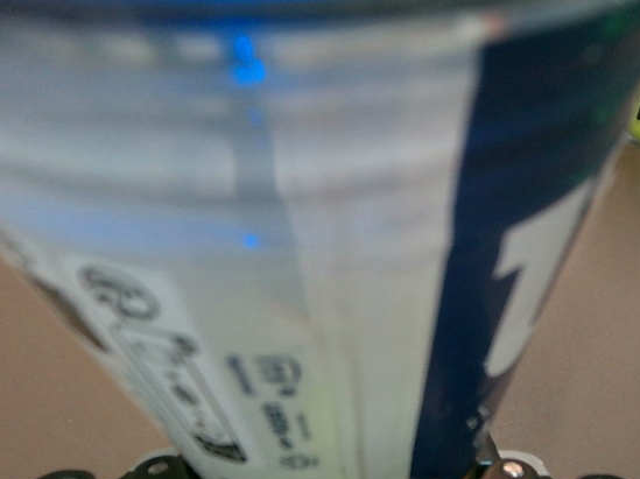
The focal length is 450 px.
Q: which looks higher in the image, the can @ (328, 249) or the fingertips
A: The can @ (328, 249).
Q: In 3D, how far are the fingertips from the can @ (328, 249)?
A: Around 12.7 cm.
